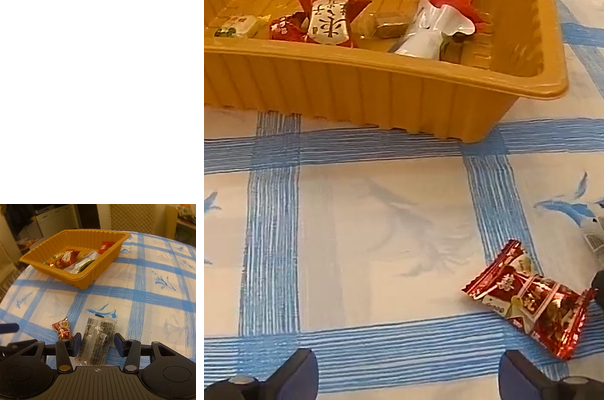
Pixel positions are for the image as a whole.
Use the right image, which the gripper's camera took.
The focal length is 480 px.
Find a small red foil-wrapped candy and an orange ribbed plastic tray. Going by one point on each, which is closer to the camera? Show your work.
Small red foil-wrapped candy: at (527, 300), depth ≈ 19.7 cm
Orange ribbed plastic tray: at (319, 87), depth ≈ 23.3 cm
Compare the depths: 19.7 < 23.3
Closer to the camera: small red foil-wrapped candy
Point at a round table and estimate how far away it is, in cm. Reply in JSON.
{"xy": [357, 234], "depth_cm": 22.5}
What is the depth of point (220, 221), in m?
0.224
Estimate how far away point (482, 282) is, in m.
0.206
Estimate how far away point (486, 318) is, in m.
0.205
